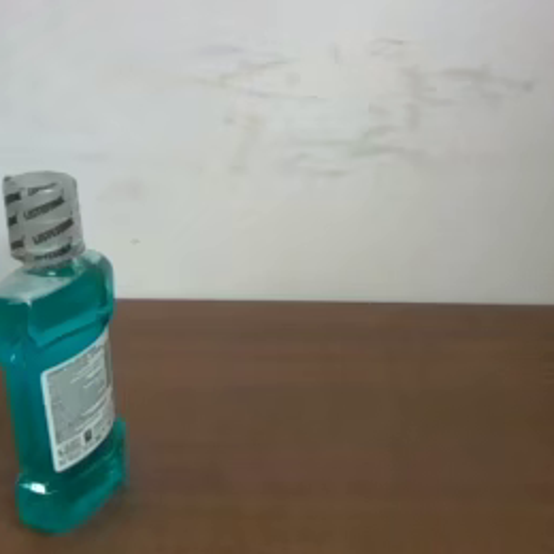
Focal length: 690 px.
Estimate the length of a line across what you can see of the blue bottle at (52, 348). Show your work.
Actual size ≈ 17.8 cm
Edges: (39, 172), (67, 529)
Size in the image = √((67 - 39)² + (529 - 172)²) = 358 px
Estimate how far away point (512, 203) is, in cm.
58.2
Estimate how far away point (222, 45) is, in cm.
52.8
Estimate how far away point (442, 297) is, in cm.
62.7
